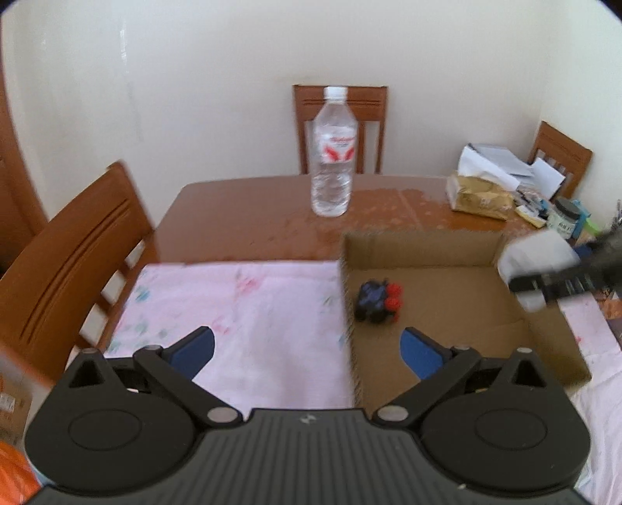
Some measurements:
**If the robot shifts sideways to the camera's right, does it go away from or toward the box @ (456, 297)?**
toward

**If the image were mirrored left to right before planning, on which side, left or right, would the box @ (456, 297) appear?**
left

